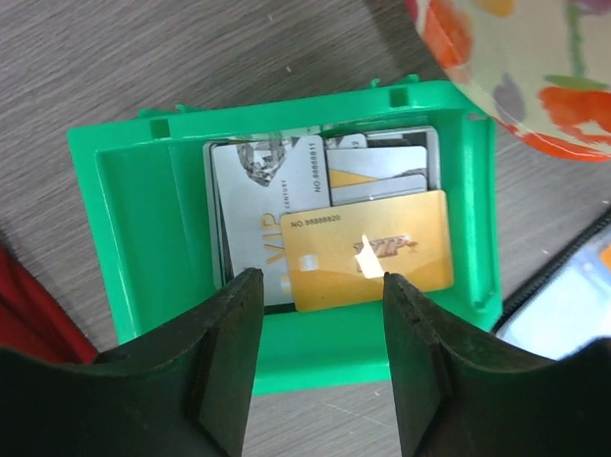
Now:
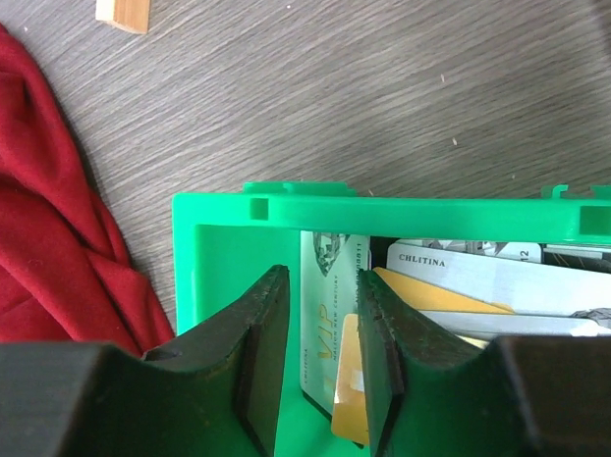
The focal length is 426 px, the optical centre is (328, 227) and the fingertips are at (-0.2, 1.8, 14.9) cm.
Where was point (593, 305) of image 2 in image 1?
[406, 168]
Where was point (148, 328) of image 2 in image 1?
[21, 294]
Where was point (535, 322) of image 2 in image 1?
[386, 183]
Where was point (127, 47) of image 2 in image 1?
out of view
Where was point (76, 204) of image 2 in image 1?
out of view
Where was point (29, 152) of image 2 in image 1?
out of view
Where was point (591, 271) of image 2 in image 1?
[399, 146]
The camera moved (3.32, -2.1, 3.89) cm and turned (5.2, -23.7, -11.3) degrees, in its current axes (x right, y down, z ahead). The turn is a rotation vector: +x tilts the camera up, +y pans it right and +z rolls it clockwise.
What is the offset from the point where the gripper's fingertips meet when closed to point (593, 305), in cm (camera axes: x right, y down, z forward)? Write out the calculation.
Match in image 1: (406, 168)
Lens distortion: small
With the camera's turn undone = (406, 168) rotated by (-5.2, 23.7, 11.3) degrees = (622, 239)
Parallax in y = 239 - 305 = -66 px
Pixels from centre = 239 - 227 = 12 px
Depth = (focal length · move down - pixels from centre · move ahead) / parallax = (426 · (-2.1) - 12 · 3.89) / (-66) = (-894.6 - 46.68) / (-66) = -941.28 / (-66) = 14.3 cm
Right of the camera = (x - centre x) · depth / focal length = (593 - 328) · 14.3 / 426 = 8.9 cm
Down from the camera = (y - centre y) · depth / focal length = (305 - 227) · 14.3 / 426 = 2.6 cm
Offset = (right, down, depth) - fingertips = (8.9, 2.6, 14.3) - (-0.2, 1.8, 14.9) = (9.1, 0.8, -0.6) cm
Between the fingers? no
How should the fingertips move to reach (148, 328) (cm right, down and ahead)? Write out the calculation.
Match in image 1: (21, 294)
Lens distortion: small
With the camera's turn undone = (21, 294) rotated by (-5.2, 23.7, 11.3) degrees = (225, 283)
Parallax in x = 225 - 148 = 77 px
Pixels from centre = 225 - 328 = -103 px
Depth = (focal length · move right - pixels from centre · move ahead) / parallax = (426 · 3.32 - (-103) · 3.89) / 77 = (1414.32 - (-400.67)) / 77 = 1814.99 / 77 = 23.6 cm
Right of the camera = (x - centre x) · depth / focal length = (148 - 328) · 23.6 / 426 = -10.0 cm
Down from the camera = (y - centre y) · depth / focal length = (328 - 227) · 23.6 / 426 = 5.6 cm
Offset = (right, down, depth) - fingertips = (-10.0, 5.6, 23.6) - (-0.2, 1.8, 14.9) = (-9.8, 3.8, 8.7) cm
Between the fingers? no
